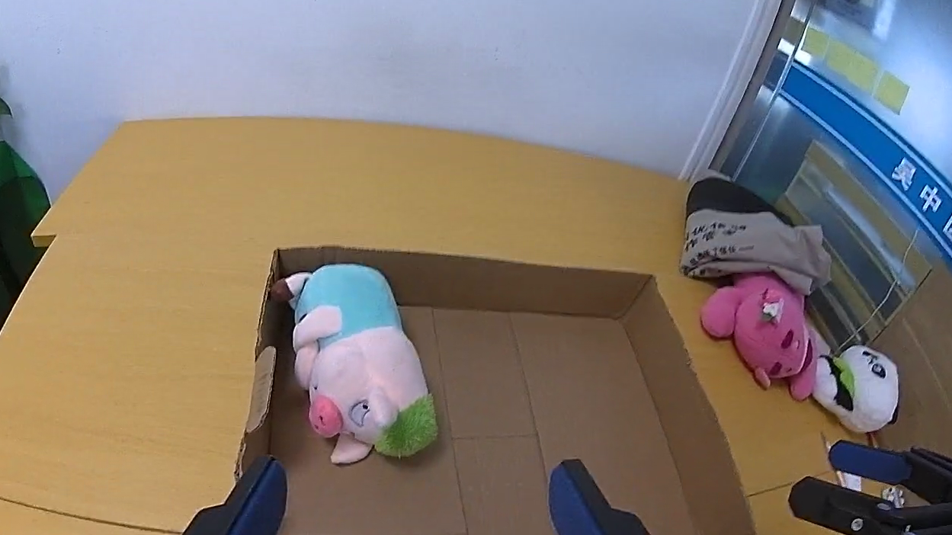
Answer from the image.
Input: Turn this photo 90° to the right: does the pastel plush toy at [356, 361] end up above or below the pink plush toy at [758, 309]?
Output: above
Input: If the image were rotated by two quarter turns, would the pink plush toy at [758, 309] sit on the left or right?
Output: left
